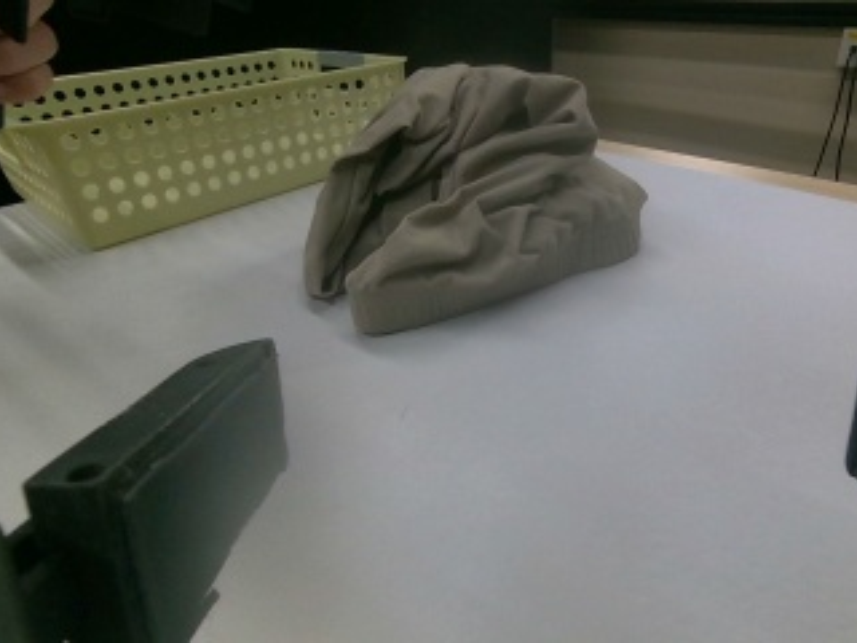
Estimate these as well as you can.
Check whether the width of the cloth is under 30 cm.
Yes
If you measured from the camera, would the cloth or the basket be closer?
The cloth
